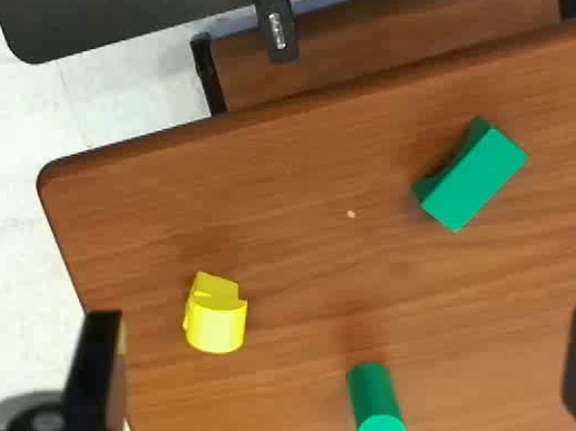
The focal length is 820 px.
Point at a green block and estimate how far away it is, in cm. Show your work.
Position in the image: (451, 193)
Edges: (432, 216), (504, 136)
Apparent size = sqrt((504 - 432)^2 + (216 - 136)^2) = 108 px
True size ≈ 6.3 cm
Distance from the camera = focal length * true size / apparent size = 820 * 6.3 / 108 = 47.8 cm
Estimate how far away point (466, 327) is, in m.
0.553
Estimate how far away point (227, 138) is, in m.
0.513
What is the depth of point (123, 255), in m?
0.557
